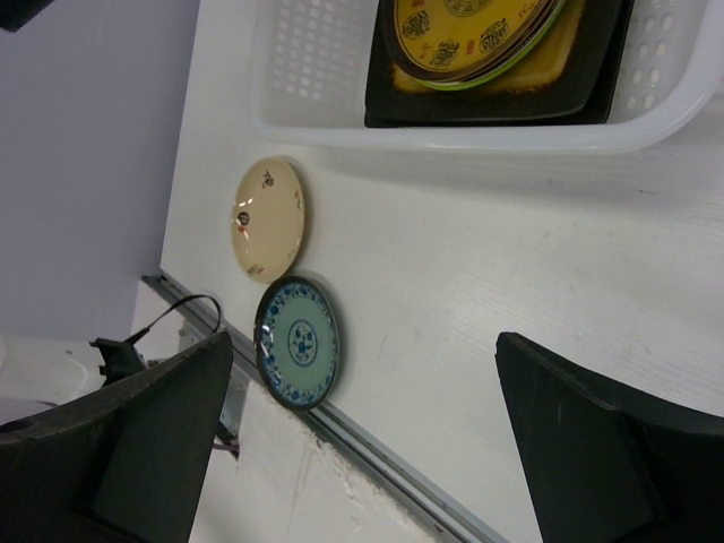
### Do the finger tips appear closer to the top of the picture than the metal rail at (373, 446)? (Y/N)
Y

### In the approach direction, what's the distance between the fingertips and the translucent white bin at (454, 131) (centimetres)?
14.9 centimetres

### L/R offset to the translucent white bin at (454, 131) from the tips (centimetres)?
Right 5.3 centimetres

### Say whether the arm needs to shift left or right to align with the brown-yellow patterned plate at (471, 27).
Right

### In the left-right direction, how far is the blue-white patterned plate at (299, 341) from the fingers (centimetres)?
Left 7.3 centimetres

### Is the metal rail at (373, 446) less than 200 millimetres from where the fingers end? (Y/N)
N

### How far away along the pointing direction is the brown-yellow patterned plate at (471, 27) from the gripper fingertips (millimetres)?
251 millimetres

